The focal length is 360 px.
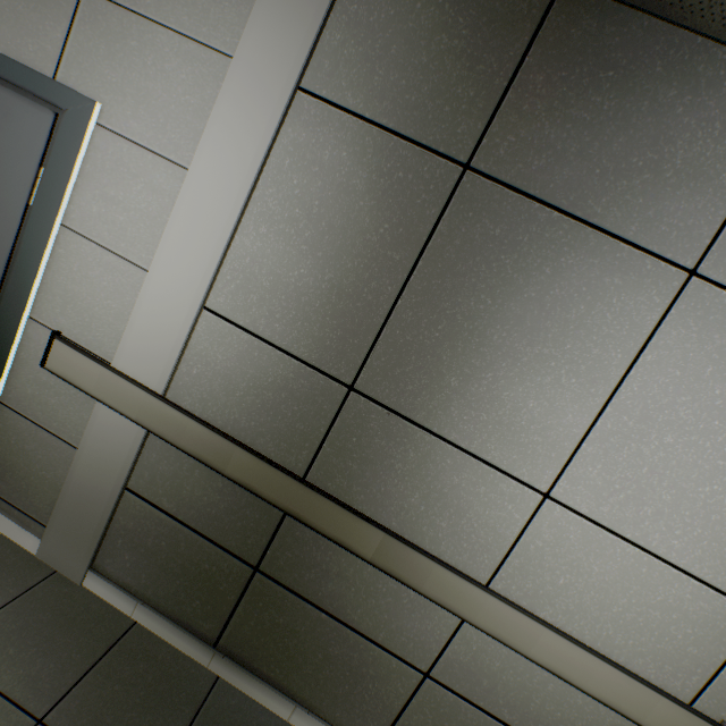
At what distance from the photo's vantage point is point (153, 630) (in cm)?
184

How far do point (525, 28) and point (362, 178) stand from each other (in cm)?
79

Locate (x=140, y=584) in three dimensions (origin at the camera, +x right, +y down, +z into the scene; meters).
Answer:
(-1.14, 1.13, 1.85)

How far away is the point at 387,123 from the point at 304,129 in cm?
34

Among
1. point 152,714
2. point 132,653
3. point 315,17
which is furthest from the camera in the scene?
point 132,653

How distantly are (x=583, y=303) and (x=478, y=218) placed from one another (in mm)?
525

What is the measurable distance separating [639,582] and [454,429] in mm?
954

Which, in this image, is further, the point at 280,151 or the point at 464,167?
the point at 280,151

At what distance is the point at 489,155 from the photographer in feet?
4.61

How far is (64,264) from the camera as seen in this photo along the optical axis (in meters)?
1.74

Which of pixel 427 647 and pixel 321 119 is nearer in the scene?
pixel 321 119

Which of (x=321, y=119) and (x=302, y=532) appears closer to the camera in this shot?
(x=321, y=119)

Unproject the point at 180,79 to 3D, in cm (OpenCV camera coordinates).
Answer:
(-78, -122, 156)

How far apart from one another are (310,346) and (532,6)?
60.1 inches

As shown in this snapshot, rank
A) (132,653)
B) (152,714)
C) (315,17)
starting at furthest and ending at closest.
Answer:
(132,653) > (152,714) > (315,17)

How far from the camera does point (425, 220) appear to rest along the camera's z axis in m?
1.46

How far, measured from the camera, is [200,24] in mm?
1526

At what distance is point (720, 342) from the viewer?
1341mm

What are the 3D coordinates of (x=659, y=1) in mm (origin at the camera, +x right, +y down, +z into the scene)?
(990, -1206, 1212)

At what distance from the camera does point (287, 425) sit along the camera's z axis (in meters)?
1.64

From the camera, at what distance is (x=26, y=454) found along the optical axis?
1.88m

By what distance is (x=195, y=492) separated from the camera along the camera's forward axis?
175cm

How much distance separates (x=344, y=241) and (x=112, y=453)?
1505mm
